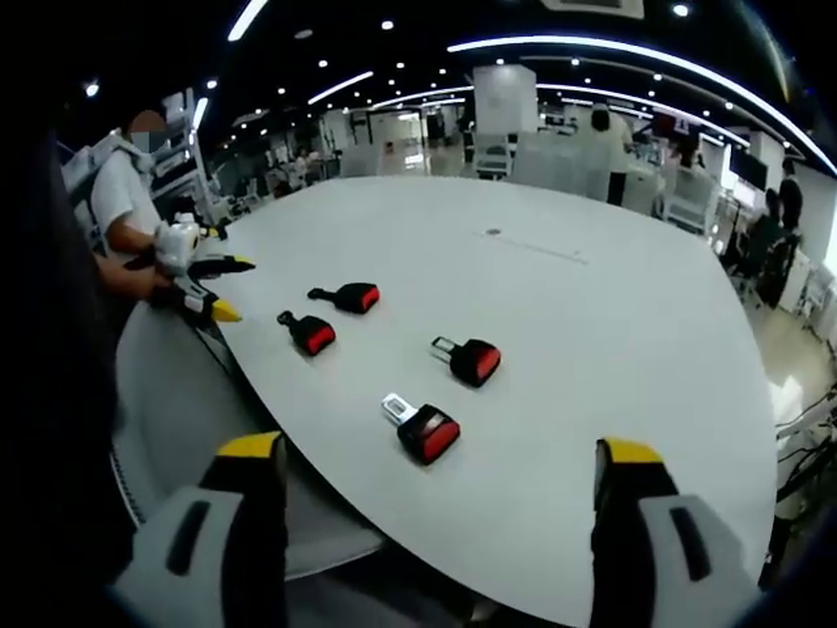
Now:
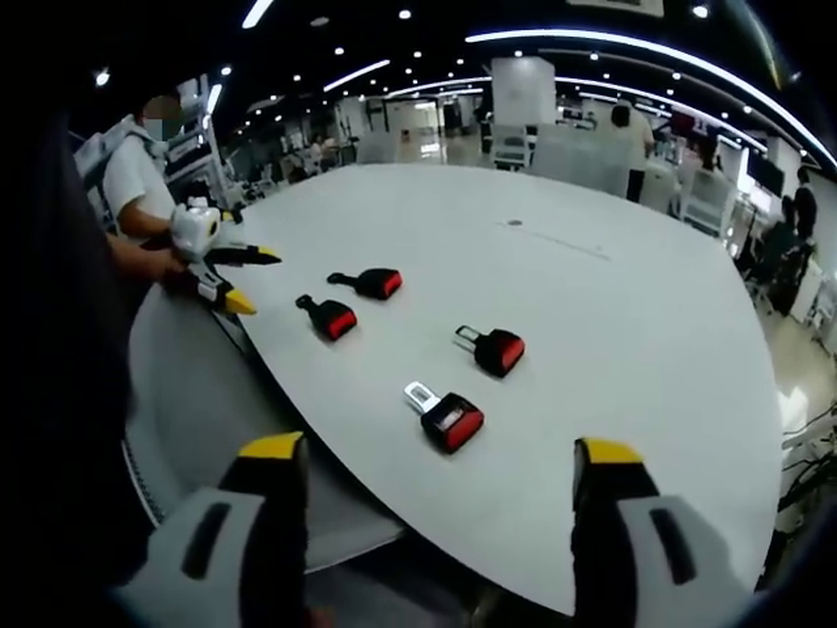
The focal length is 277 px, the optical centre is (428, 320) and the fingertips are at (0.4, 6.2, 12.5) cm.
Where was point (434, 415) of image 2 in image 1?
[411, 426]
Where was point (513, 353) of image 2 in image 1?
[488, 363]
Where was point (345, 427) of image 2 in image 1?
[325, 440]
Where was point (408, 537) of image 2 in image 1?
[389, 548]
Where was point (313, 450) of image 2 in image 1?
[292, 460]
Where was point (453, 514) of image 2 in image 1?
[432, 525]
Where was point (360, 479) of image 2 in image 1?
[340, 491]
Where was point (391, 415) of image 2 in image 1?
[370, 427]
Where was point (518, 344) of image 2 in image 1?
[494, 354]
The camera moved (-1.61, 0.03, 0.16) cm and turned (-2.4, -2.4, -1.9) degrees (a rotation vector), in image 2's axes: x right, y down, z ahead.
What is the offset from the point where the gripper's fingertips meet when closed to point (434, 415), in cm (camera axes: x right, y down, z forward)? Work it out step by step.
Same point in image 1: (411, 426)
Lens distortion: too large to triangulate
Depth by eye ≈ 25.7 cm
Right of the camera ≈ 0.6 cm
Down from the camera ≈ 9.1 cm
From the fingertips = (right, down, depth) - fingertips = (0.6, 9.1, 25.7) - (0.4, 6.2, 12.5) = (0.2, 2.9, 13.2) cm
Is that point where the fingertips would close? no
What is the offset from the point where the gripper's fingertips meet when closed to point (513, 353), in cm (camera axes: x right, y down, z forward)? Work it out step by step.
Same point in image 1: (488, 363)
Lens distortion: too large to triangulate
Depth by eye ≈ 30.6 cm
Right of the camera ≈ 9.7 cm
Down from the camera ≈ 3.8 cm
From the fingertips = (right, down, depth) - fingertips = (9.7, 3.8, 30.6) - (0.4, 6.2, 12.5) = (9.3, -2.4, 18.1) cm
Is that point where the fingertips would close? no
